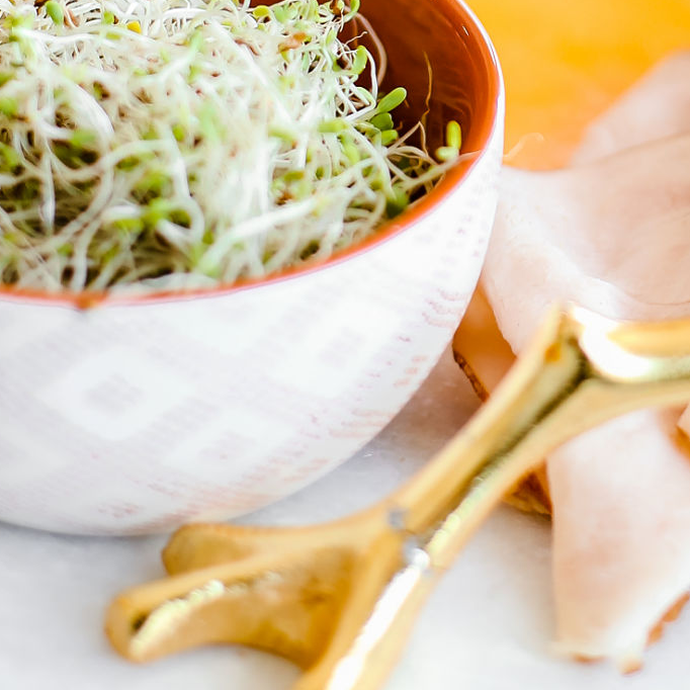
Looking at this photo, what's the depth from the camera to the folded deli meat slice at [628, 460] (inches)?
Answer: Roughly 13.9 inches from the viewpoint.
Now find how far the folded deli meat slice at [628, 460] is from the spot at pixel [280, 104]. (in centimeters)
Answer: 7.5 centimeters
